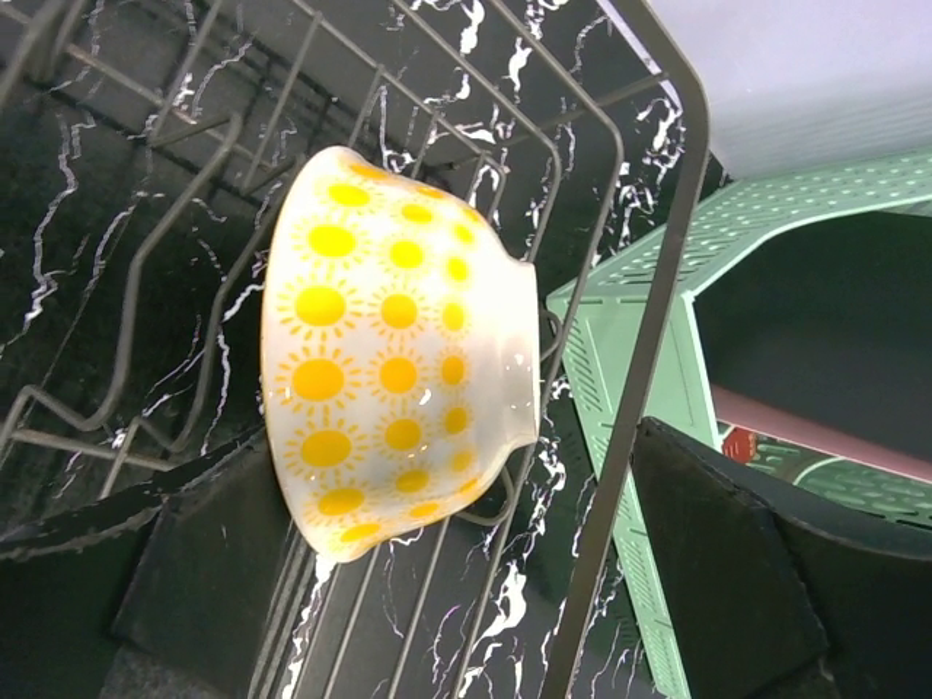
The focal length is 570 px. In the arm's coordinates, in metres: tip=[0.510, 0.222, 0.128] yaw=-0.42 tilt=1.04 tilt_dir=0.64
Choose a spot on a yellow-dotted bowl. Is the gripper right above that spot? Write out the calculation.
Yellow-dotted bowl: pixel (402, 372)
Going straight down, the gripper lands at: (465, 430)
Gap right in the image ≈ -0.027 m
Gap up in the image ≈ 0.016 m
Image right, in the arm's axes = (cos(yaw), sin(yaw)) = (cos(-0.42), sin(-0.42)) = (0.913, -0.408)
Image up, in the arm's axes = (-sin(yaw), cos(yaw)) = (0.408, 0.913)
Move = gap right * image right + gap up * image up = -0.027 * (0.913, -0.408) + 0.016 * (0.408, 0.913) = (-0.018, 0.026) m
Goal = tip + move = (0.510, 0.222) + (-0.018, 0.026) = (0.492, 0.248) m
Length of the move = sqrt((-0.018)^2 + 0.026^2) = 0.032 m
Lined up (within 0.02 m)? 0.032 >= 0.02, so no
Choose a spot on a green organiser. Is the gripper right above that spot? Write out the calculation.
Green organiser: pixel (749, 211)
Going straight down, the gripper lands at: (465, 430)
Gap right in the image ≈ 0.284 m
Gap up in the image ≈ 0.107 m
Image right, in the arm's axes = (cos(yaw), sin(yaw)) = (cos(-0.42), sin(-0.42)) = (0.913, -0.408)
Image up, in the arm's axes = (-sin(yaw), cos(yaw)) = (0.408, 0.913)
Move = gap right * image right + gap up * image up = 0.284 * (0.913, -0.408) + 0.107 * (0.408, 0.913) = (0.303, -0.018) m
Goal = tip + move = (0.510, 0.222) + (0.303, -0.018) = (0.813, 0.204) m
Length of the move = sqrt(0.303^2 + (-0.018)^2) = 0.304 m
Lined up (within 0.02 m)? 0.304 >= 0.02, so no
